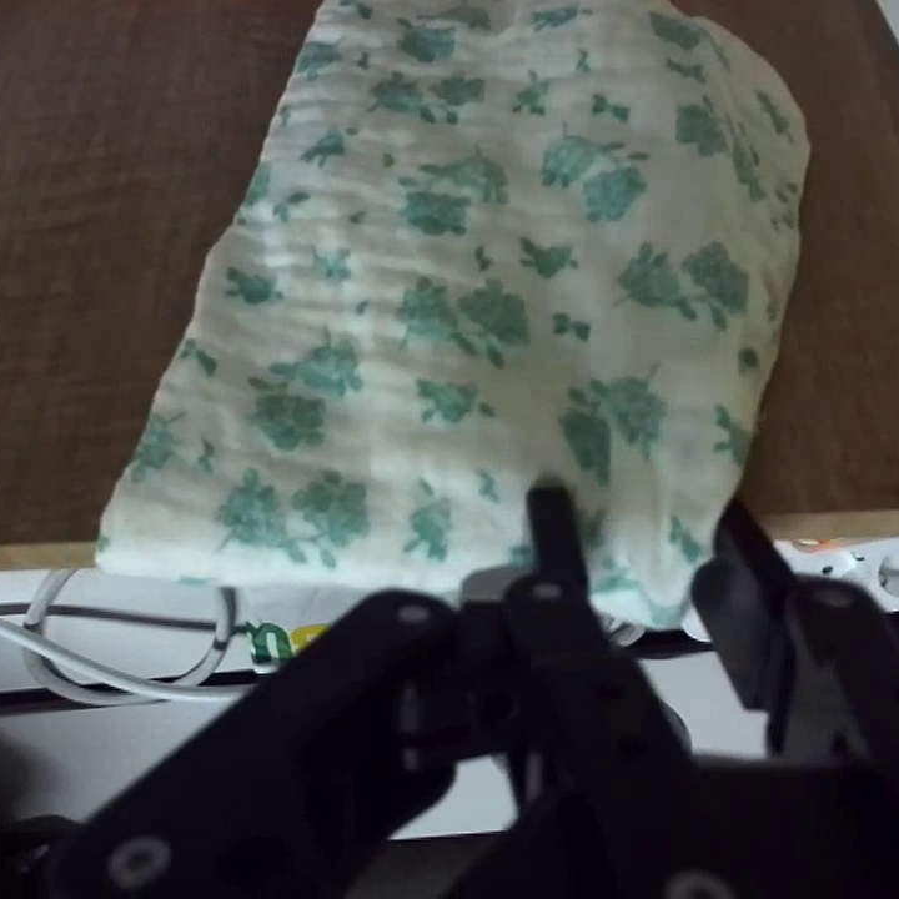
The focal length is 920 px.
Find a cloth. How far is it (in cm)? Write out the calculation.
Pixel: (496, 285)
Endpoints: (205, 269), (779, 326)
Size in pixels = √((779 − 205)² + (326 − 269)²) = 577 px
True size ≈ 11.7 cm
Depth = focal length × true size ÷ size in pixels = 920 × 11.7 ÷ 577 = 18.7 cm
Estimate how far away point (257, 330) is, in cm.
18.3
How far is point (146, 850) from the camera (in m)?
0.081
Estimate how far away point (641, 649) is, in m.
0.523
